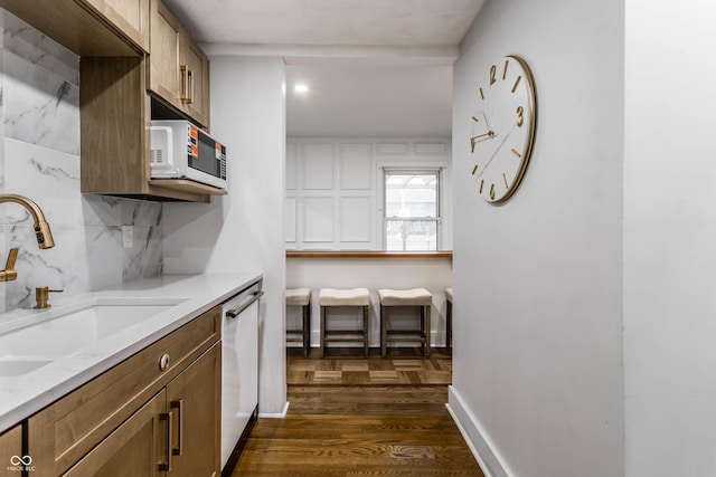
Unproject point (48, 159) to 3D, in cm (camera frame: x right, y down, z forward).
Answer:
(-120, -31, 152)

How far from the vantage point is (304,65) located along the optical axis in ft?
8.29

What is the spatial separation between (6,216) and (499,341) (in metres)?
1.95

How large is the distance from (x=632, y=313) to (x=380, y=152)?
433cm

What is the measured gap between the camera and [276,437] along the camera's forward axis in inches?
86.4

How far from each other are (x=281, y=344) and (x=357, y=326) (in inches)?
53.1

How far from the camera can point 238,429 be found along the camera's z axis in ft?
6.33

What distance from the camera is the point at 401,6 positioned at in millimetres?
1957

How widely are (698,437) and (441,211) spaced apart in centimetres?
439

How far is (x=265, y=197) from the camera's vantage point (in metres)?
2.43

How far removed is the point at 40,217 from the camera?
3.62 ft

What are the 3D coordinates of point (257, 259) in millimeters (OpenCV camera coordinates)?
(-621, 132, 2441)

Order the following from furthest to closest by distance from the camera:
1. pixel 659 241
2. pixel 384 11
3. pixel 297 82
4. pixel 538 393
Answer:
1. pixel 297 82
2. pixel 384 11
3. pixel 538 393
4. pixel 659 241

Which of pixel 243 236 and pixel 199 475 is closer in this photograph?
pixel 199 475

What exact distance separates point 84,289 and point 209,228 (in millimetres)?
827

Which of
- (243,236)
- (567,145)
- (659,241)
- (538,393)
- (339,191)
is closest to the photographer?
(659,241)

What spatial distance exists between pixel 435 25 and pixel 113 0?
5.01 feet

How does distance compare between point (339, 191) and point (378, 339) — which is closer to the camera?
point (378, 339)

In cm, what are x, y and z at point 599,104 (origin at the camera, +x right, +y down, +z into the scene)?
(63, -35, 102)

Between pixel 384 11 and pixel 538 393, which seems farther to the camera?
pixel 384 11

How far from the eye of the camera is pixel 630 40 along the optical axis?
3.03 feet

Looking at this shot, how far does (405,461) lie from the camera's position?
1957 mm

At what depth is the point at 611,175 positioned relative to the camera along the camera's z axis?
0.97 metres
